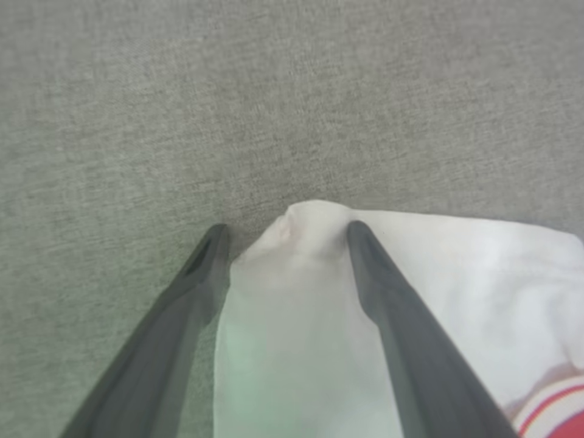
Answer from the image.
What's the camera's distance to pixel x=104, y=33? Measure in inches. 4.4in.
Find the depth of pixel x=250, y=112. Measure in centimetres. 11.3cm.
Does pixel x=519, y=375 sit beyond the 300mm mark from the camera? Nope.
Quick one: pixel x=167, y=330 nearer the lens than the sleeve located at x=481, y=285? Yep.
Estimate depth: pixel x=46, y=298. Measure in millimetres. 112mm.
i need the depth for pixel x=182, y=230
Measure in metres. 0.113m.
